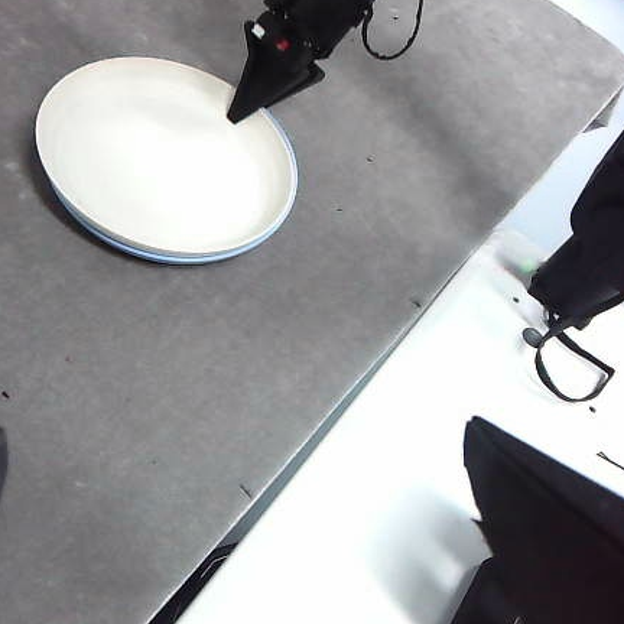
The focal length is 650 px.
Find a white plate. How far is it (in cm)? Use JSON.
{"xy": [153, 149], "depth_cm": 54.2}
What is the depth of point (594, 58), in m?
0.860
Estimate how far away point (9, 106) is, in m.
0.539
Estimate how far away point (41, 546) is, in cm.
36.0
